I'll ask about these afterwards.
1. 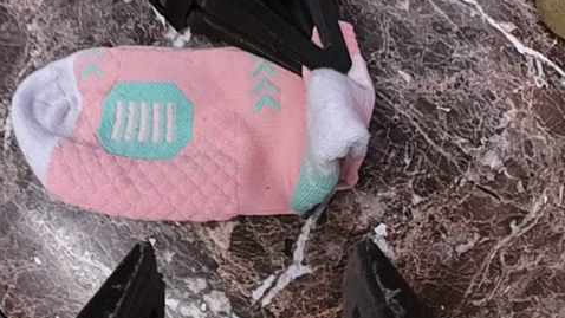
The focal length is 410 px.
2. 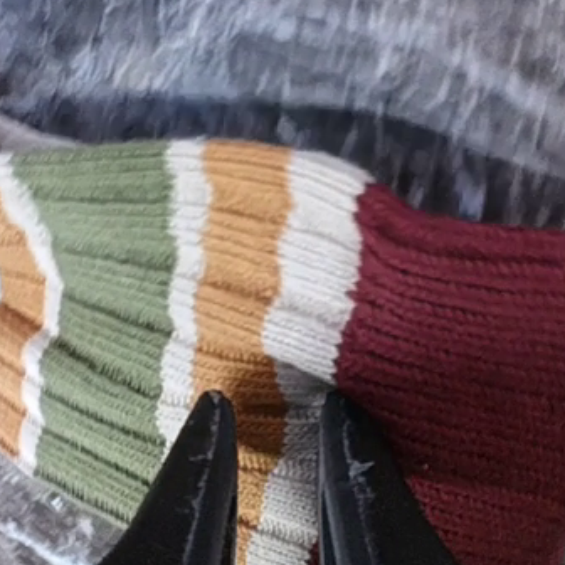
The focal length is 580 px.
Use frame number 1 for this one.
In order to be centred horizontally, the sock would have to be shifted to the right.
